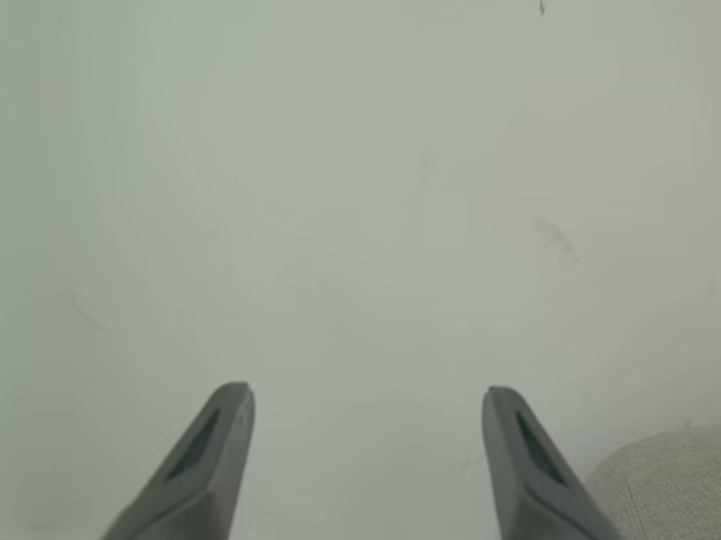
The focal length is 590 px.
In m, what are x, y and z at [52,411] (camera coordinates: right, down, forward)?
(-0.323, 0.147, 0.599)

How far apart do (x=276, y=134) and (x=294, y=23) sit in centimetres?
7.9

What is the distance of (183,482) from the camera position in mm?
81

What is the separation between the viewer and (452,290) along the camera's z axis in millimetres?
501

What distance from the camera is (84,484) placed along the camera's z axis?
2.048ft

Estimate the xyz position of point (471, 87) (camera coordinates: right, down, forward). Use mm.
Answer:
(81, -132, 454)

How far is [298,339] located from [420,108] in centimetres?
22.3

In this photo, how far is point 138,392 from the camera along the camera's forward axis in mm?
577

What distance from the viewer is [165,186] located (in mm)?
510

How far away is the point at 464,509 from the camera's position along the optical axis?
56.7 cm

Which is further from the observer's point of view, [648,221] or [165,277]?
[165,277]

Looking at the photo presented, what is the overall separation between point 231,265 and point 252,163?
9.1cm

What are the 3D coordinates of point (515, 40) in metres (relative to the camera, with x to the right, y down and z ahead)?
(0.110, -0.162, 0.441)

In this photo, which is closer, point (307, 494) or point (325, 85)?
point (325, 85)

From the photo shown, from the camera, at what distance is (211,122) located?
490mm

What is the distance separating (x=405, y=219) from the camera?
0.489 m

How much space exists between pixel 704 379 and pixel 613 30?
0.294 meters

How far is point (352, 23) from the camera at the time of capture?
17.87 inches

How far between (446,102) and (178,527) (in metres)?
0.425

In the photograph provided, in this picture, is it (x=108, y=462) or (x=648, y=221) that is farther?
(x=108, y=462)

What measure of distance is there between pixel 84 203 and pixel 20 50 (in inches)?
4.85
